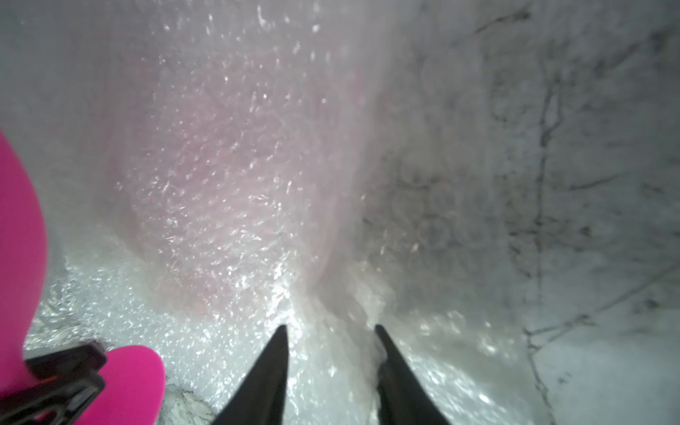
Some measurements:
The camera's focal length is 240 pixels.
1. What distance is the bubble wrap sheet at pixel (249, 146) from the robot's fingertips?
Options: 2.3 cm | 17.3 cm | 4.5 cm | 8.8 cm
8.8 cm
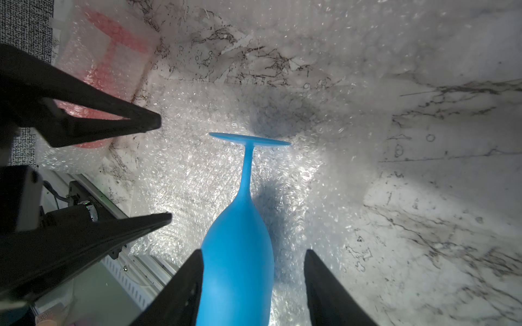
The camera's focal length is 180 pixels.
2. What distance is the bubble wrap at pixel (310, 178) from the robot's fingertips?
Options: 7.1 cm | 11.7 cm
11.7 cm
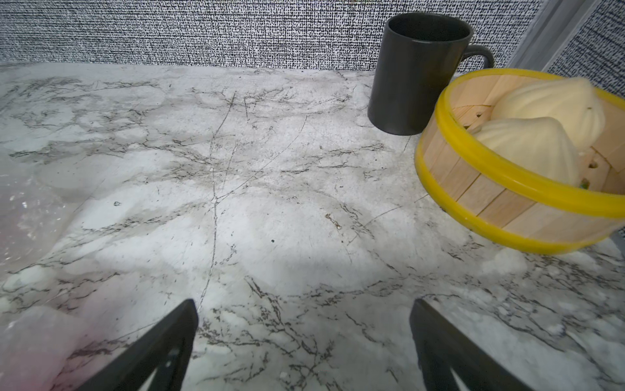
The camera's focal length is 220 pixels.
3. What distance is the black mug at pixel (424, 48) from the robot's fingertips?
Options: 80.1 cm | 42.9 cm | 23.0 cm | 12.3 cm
23.0 cm
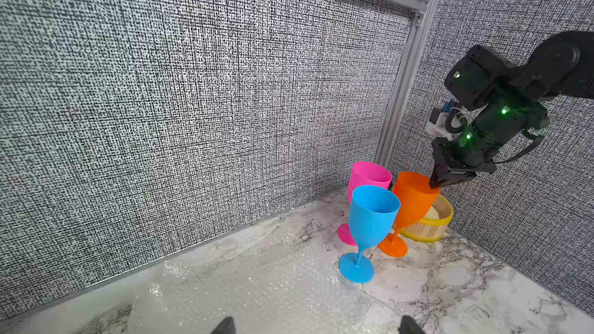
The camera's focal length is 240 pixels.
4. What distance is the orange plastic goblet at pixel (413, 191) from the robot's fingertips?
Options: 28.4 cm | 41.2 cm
41.2 cm
